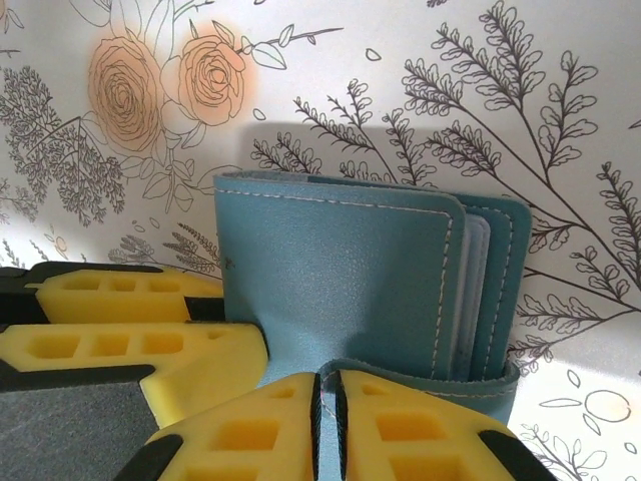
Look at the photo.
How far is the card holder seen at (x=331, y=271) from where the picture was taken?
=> 3.8 inches
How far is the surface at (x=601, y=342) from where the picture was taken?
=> 3.6 inches
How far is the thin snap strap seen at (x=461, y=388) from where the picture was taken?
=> 3.5 inches
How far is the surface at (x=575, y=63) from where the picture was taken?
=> 3.1 inches
